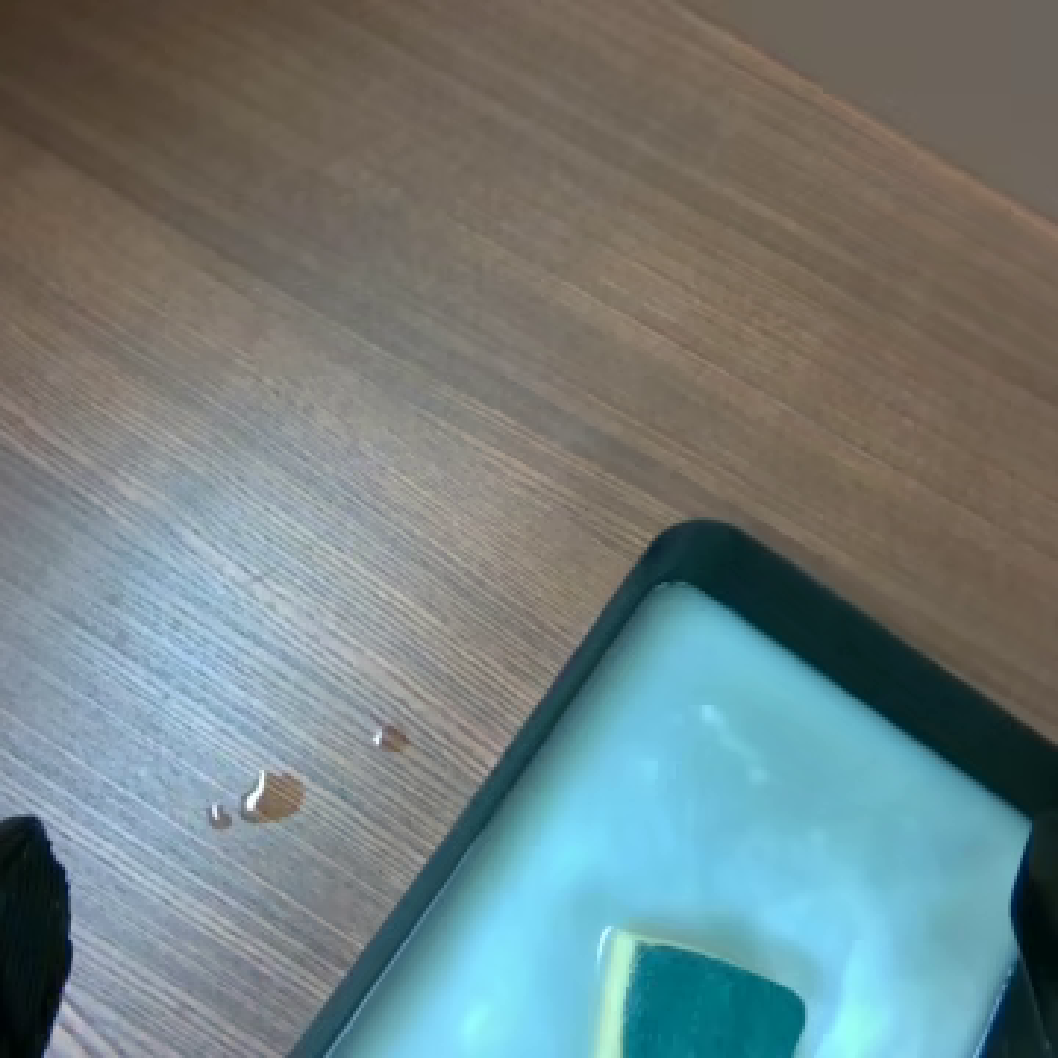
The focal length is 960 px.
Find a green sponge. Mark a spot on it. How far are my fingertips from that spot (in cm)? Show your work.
Where the fingertips would meet: pixel (533, 869), depth ≈ 9.5 cm
Green sponge: pixel (689, 1009), depth ≈ 26.9 cm
Forward = object depth - fingertip depth = 26.9 - 9.5 = 17.4 cm
Right of the fingertips ≈ 4.2 cm
Down from the fingertips ≈ 10.2 cm
Distance = √(forward² + right² + down²) = √(17.4² + 4.2² + 10.2²) = 20.6 cm
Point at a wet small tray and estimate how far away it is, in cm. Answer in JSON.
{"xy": [759, 794], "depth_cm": 32.5}
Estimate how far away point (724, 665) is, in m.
0.342
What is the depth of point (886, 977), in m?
0.306
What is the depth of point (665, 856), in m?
0.312
